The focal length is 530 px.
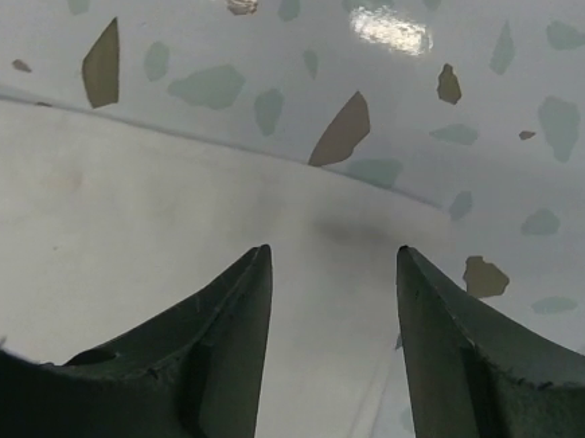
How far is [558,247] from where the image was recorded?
0.180 m

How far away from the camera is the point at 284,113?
0.164 meters

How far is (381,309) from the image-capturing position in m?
0.191

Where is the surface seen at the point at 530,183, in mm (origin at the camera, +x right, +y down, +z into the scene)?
(80, -12, 171)

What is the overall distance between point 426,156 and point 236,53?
6.8 centimetres

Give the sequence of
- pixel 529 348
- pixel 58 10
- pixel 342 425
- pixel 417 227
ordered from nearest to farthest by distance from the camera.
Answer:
1. pixel 529 348
2. pixel 58 10
3. pixel 417 227
4. pixel 342 425

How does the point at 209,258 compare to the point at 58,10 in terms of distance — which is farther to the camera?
the point at 209,258

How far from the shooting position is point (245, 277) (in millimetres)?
120

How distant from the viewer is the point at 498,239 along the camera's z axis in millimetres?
179

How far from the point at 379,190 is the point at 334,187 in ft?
0.050

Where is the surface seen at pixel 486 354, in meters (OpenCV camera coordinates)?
(0.029, 0.020, 0.077)

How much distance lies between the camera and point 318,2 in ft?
0.496

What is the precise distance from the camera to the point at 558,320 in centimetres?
19.2

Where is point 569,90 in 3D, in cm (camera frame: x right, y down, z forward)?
(8.8, -4.1, 15.9)

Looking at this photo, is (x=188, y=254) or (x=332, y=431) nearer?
(x=188, y=254)

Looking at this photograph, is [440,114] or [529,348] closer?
[529,348]

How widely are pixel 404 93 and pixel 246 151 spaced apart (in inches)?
2.07

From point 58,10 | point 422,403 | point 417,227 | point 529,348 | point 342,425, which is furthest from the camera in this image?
point 342,425

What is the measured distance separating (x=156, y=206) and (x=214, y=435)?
0.103 metres

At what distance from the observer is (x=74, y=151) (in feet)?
0.559

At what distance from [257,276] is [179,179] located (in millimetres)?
62

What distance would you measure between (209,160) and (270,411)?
0.103 meters

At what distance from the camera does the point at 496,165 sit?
16.9 centimetres
